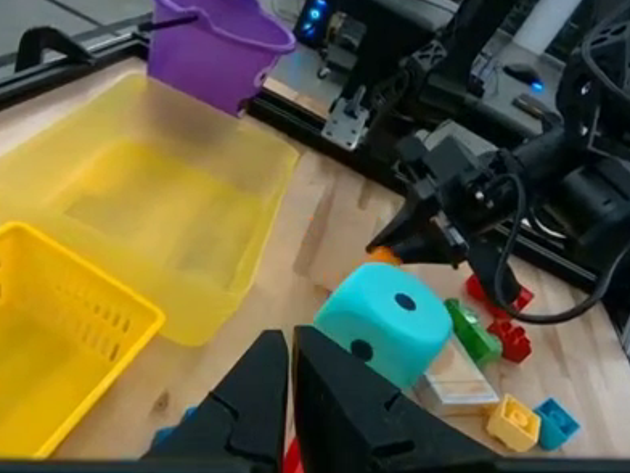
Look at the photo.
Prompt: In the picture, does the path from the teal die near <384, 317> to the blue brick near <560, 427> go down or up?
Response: down

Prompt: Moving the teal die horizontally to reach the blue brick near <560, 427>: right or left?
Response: right

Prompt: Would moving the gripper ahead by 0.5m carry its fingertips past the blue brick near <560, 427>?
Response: yes

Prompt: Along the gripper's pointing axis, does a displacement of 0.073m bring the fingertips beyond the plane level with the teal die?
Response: no

